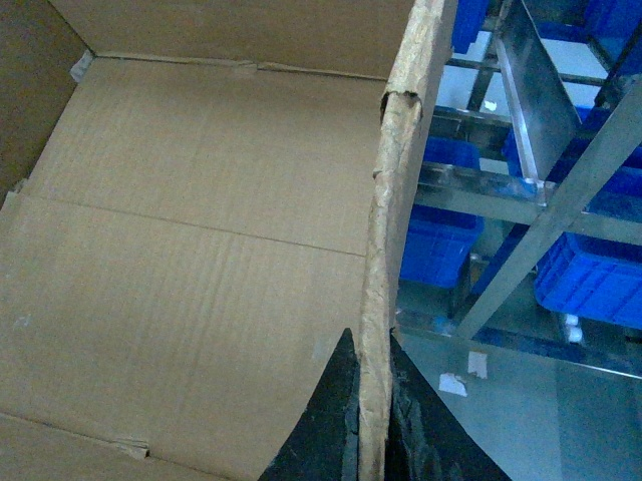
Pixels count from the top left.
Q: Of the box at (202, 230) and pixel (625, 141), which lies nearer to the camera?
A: box at (202, 230)
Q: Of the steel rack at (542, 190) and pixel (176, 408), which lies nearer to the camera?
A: pixel (176, 408)
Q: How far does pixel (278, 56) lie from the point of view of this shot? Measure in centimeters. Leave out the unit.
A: 31.7
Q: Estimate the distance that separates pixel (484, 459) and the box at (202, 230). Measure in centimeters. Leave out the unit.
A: 25.8
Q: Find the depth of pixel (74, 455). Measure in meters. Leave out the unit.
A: 0.219
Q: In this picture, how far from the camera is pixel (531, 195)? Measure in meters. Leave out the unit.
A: 0.439
